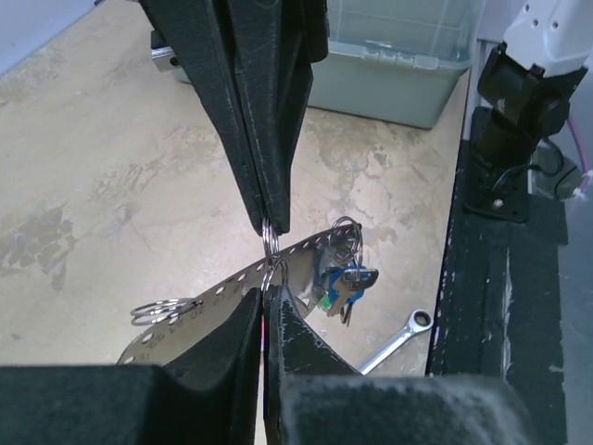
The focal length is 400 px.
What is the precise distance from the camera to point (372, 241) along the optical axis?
439mm

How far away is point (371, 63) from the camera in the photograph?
0.48m

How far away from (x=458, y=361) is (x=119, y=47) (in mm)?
697

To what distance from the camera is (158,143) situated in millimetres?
532

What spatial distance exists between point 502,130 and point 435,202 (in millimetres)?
106

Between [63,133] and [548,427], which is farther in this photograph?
[63,133]

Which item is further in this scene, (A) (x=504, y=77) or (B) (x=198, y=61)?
(A) (x=504, y=77)

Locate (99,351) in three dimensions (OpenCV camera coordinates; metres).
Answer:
(-0.181, 0.119, 0.361)

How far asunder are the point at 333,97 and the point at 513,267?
31.2 cm

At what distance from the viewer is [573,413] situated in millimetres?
328

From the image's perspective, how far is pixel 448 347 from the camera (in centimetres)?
36.6

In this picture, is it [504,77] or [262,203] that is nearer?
[262,203]

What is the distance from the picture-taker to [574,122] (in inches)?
21.95

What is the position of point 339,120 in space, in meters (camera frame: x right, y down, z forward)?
(0.061, -0.144, 0.564)

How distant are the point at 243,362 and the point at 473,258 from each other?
1.297 feet

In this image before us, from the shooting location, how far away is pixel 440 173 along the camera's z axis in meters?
0.50

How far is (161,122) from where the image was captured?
557 millimetres
